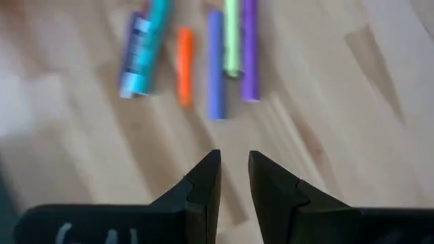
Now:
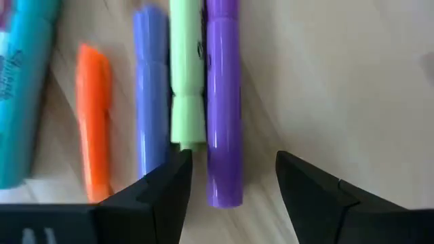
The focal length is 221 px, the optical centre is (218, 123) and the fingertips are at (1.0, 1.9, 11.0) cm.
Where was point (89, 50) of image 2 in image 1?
[185, 30]
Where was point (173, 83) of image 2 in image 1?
[226, 42]
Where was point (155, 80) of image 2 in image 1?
[218, 41]
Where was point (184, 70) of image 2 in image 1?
[233, 35]
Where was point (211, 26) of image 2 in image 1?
[245, 18]
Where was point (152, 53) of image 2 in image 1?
[217, 30]
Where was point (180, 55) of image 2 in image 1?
[230, 30]
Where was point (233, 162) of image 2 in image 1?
[255, 80]
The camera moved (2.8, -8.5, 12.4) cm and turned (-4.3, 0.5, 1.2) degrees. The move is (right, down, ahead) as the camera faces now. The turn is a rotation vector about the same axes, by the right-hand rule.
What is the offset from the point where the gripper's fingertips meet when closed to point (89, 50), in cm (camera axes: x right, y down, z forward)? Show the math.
Match in image 1: (185, 30)
Lens distortion: small
Corrected for the turn = (185, 30) rotated by (4.3, -0.5, -1.2) degrees = (180, 10)
Parallax in x = 180 - 89 = 91 px
Pixels from centre = 180 - 218 = -38 px
Depth = (focal length × move right - pixels from centre × move ahead) / parallax = (221 × 2.8 - (-38) × 12.4) / 91 = (618.8 - (-471.2)) / 91 = 1090 / 91 = 12.0 cm
Right of the camera = (x - centre x) × depth / focal length = (89 - 218) × 12.0 / 221 = -7.0 cm
Down from the camera = (y - centre y) × depth / focal length = (50 - 123) × 12.0 / 221 = -4.0 cm
From the fingertips = (right, down, depth) - fingertips = (-7.0, -4.0, 12.0) - (1.0, 1.9, 11.0) = (-8.0, -5.9, 1.0) cm
Between the fingers? no
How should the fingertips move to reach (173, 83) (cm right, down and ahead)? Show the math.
Match in image 1: (226, 42)
Lens distortion: small
Corrected for the turn = (226, 42) rotated by (4.3, -0.5, -1.2) degrees = (222, 23)
Parallax in y = 23 - 83 = -60 px
Pixels from centre = 23 - 123 = -100 px
Depth = (focal length × move down - pixels from centre × move ahead) / parallax = (221 × (-8.5) - (-100) × 12.4) / (-60) = (-1878.5 - (-1240)) / (-60) = -638.5 / (-60) = 10.6 cm
Right of the camera = (x - centre x) × depth / focal length = (173 - 218) × 10.6 / 221 = -2.2 cm
Down from the camera = (y - centre y) × depth / focal length = (83 - 123) × 10.6 / 221 = -1.9 cm
From the fingertips = (right, down, depth) - fingertips = (-2.2, -1.9, 10.6) - (1.0, 1.9, 11.0) = (-3.2, -3.8, -0.4) cm
Between the fingers? no
